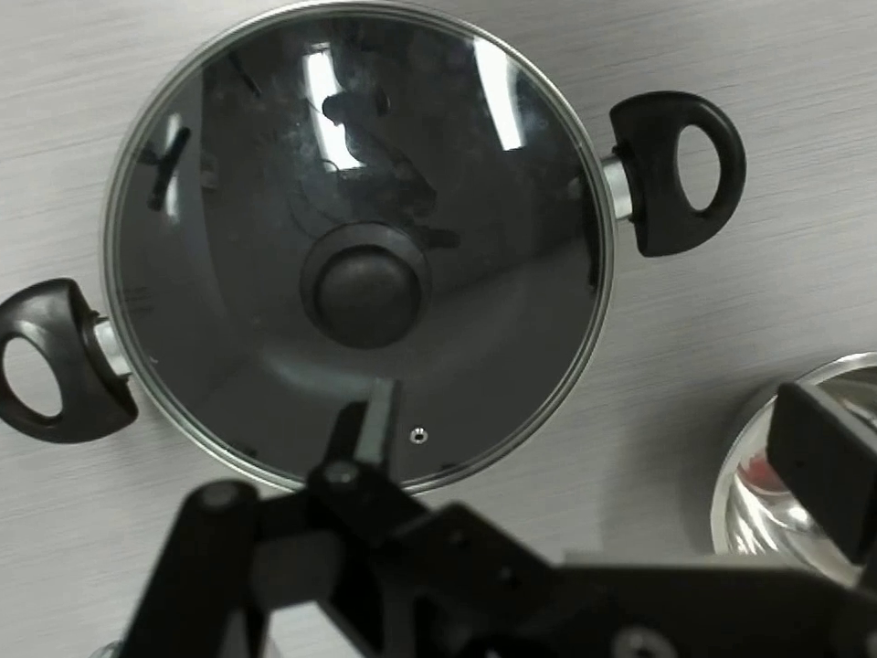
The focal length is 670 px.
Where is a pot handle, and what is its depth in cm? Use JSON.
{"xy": [45, 316], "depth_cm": 31.4}
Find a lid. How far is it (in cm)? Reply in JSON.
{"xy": [358, 238], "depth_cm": 27.8}
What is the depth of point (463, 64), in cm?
30.6
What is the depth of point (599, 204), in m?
0.32
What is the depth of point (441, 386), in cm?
35.4
